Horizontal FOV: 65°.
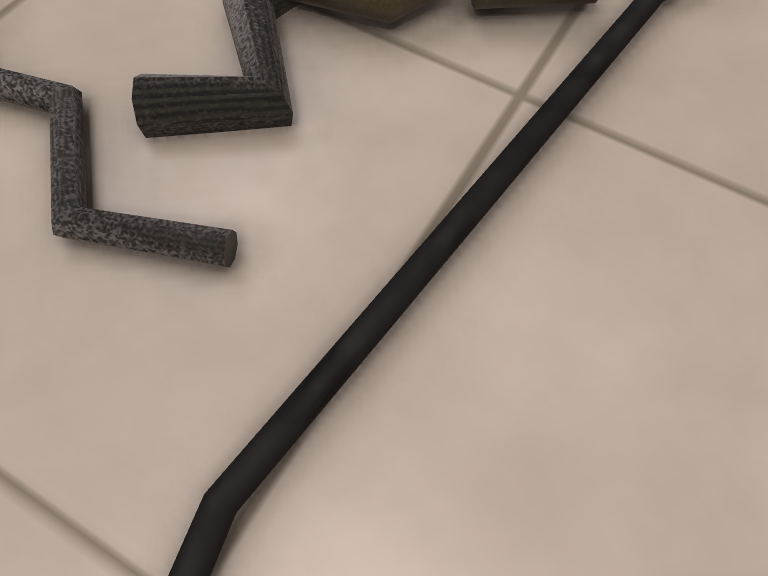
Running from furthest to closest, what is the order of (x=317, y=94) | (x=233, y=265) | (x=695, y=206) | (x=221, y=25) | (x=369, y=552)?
(x=221, y=25) > (x=317, y=94) > (x=695, y=206) > (x=233, y=265) > (x=369, y=552)

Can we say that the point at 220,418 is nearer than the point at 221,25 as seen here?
Yes

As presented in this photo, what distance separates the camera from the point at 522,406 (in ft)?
0.91

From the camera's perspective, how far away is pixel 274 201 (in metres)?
0.33

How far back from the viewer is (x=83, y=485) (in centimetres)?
26.0

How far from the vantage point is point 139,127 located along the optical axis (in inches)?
13.16

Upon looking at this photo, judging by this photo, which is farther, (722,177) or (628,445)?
(722,177)

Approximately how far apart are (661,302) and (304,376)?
183 mm

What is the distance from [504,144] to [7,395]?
0.29 m

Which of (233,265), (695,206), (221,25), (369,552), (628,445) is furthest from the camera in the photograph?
(221,25)

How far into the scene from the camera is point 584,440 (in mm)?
272

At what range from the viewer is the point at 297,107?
0.36 metres

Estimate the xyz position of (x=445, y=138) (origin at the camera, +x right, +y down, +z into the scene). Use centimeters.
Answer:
(3.6, -8.7, 34.8)

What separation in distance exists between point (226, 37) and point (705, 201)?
1.000 ft

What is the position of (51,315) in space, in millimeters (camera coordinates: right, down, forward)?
(-164, 14, 295)

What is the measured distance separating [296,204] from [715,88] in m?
0.27

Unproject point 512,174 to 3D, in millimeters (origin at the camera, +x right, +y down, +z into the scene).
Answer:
(69, -61, 320)

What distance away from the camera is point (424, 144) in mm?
346

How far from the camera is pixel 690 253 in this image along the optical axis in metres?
0.32

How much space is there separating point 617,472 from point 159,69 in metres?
0.34

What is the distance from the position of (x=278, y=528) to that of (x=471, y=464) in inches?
3.45

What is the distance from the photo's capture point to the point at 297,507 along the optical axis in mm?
257
